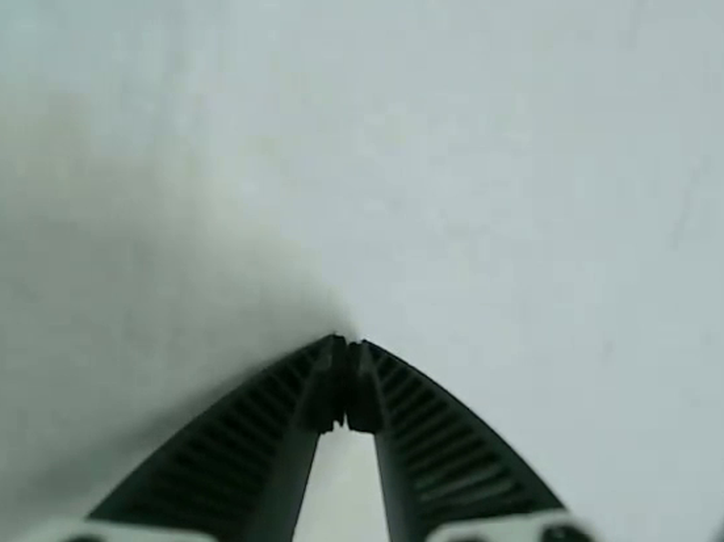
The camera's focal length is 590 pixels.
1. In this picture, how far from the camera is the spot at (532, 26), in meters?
0.140 m
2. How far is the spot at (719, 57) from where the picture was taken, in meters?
0.167 m
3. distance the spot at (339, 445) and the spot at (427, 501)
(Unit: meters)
0.077 m
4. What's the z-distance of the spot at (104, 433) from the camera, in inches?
4.9 in
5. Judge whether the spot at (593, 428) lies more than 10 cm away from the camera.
yes
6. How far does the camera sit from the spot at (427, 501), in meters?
0.085 m
